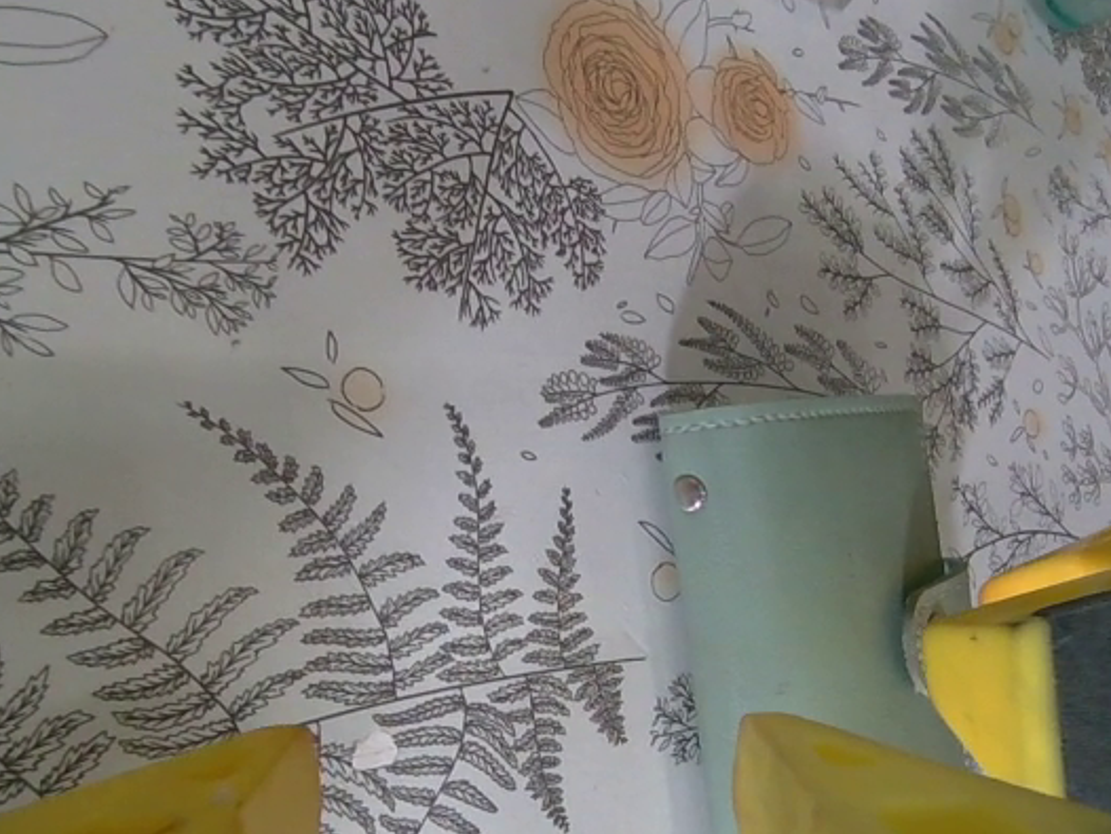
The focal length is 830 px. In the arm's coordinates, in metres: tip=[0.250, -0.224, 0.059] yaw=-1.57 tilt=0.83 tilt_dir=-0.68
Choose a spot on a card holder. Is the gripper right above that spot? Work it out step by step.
Card holder: pixel (803, 516)
Going straight down, the gripper lands at: (368, 715)
Error right in the image ≈ 0.077 m
Error up in the image ≈ 0.032 m
Image right, in the arm's axes = (cos(yaw), sin(yaw)) = (cos(-1.57), sin(-1.57)) = (0.001, -1.000)
Image up, in the arm's axes = (-sin(yaw), cos(yaw)) = (1.000, 0.001)
Move = error right · image right + error up · image up = 0.077 · (0.001, -1.000) + 0.032 · (1.000, 0.001) = (0.032, -0.077) m
Goal = tip + move = (0.250, -0.224) + (0.032, -0.077) = (0.282, -0.301) m
Distance to move = √(0.032² + (-0.077)²) = 0.083 m
Lined up (within 0.02 m)? 0.083 ≥ 0.02, so no
